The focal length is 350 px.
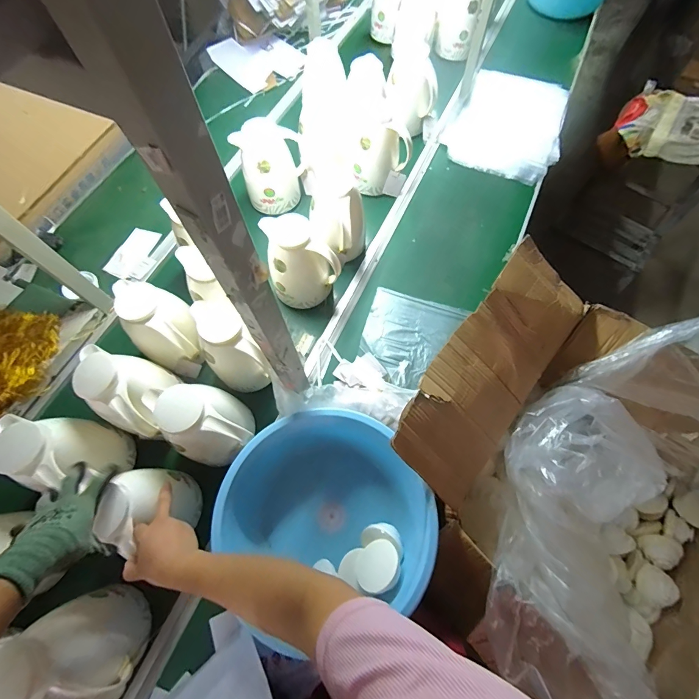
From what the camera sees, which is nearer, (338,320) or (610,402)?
(610,402)

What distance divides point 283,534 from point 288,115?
1328 mm

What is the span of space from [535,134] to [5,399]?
1624mm

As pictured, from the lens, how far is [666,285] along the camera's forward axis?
177.0cm

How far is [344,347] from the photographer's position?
865mm

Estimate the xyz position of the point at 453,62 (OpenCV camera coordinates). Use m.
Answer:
(0.399, -1.100, 1.359)

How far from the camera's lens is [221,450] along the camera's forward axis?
0.701 metres

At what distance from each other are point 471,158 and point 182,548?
1248 millimetres

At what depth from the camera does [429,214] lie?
1035 millimetres

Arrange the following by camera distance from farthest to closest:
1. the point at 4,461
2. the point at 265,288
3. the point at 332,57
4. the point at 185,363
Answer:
1. the point at 332,57
2. the point at 185,363
3. the point at 4,461
4. the point at 265,288

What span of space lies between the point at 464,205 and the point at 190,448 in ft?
3.161

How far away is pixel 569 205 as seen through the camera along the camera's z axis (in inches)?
62.81

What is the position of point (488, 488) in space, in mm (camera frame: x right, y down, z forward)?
(328, 326, 833)

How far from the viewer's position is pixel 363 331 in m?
0.883

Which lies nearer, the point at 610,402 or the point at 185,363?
the point at 610,402

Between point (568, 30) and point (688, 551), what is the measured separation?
2.043 m

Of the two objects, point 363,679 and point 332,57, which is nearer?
point 363,679

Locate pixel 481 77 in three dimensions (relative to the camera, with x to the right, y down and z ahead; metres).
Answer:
(0.479, -0.988, 1.286)

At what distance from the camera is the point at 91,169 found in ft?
3.717

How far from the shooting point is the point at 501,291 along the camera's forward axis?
690 millimetres

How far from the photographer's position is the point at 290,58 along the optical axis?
4.582 ft

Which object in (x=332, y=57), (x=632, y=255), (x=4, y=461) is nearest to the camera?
(x=4, y=461)

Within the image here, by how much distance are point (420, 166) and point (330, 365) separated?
0.725 metres
